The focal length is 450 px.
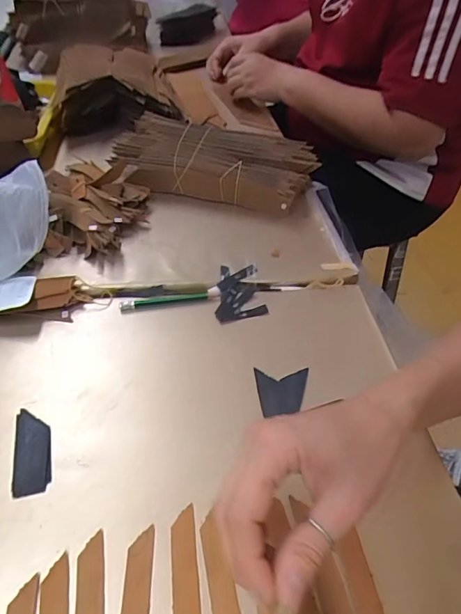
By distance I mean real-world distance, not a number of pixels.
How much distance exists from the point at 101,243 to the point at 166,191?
0.489ft

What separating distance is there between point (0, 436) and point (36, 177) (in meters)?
0.244

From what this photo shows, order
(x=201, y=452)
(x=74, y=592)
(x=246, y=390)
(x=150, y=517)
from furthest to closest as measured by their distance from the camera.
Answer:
(x=246, y=390) > (x=201, y=452) > (x=150, y=517) > (x=74, y=592)

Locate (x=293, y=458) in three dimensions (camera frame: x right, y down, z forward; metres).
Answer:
(0.031, 0.074, 0.221)

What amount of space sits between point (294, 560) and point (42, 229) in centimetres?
36.2

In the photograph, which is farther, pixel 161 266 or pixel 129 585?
pixel 161 266

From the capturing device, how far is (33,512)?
309 millimetres

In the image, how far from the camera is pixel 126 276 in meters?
0.478

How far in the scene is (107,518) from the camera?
1.007ft

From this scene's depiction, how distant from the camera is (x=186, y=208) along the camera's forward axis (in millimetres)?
591

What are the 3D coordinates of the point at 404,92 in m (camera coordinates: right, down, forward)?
(0.255, -0.314, 0.659)

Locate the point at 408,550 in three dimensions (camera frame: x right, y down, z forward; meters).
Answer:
(0.121, 0.167, 0.307)

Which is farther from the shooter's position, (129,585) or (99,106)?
(99,106)

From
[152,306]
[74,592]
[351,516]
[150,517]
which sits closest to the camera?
[351,516]

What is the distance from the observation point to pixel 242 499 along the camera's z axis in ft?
0.695

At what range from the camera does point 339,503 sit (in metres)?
0.221

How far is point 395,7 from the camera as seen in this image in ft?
2.073

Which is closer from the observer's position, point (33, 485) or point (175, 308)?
point (33, 485)

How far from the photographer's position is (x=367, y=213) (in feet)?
2.691

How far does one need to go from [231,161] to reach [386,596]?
0.492 metres

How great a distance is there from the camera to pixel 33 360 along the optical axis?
0.399 meters

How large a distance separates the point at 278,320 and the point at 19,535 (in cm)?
27.9

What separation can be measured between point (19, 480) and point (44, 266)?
0.239 meters
